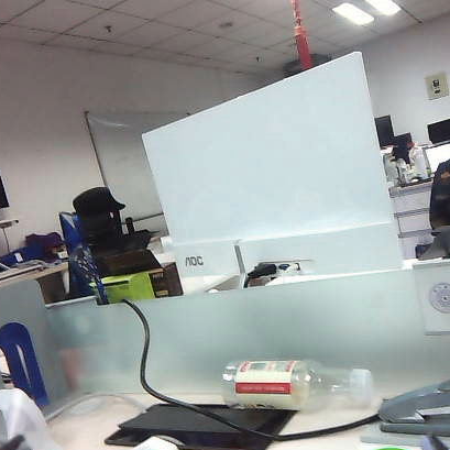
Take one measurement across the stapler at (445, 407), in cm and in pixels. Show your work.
Real size ~ 5.7 cm
Edge pixels: (444, 436), (447, 381)
Size in pixels = sqrt((447 - 444)**2 + (436 - 381)**2) = 55 px
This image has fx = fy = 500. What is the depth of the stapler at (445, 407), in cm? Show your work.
Distance from the camera = focal length * real size / size in pixels = 500 * 5.7 / 55 = 51.8 cm
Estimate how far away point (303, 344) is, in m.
0.70
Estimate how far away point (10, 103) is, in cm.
418.7
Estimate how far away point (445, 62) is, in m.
6.04
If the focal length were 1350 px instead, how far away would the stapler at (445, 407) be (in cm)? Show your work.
Distance from the camera = focal length * real size / size in pixels = 1350 * 5.7 / 55 = 139.9 cm
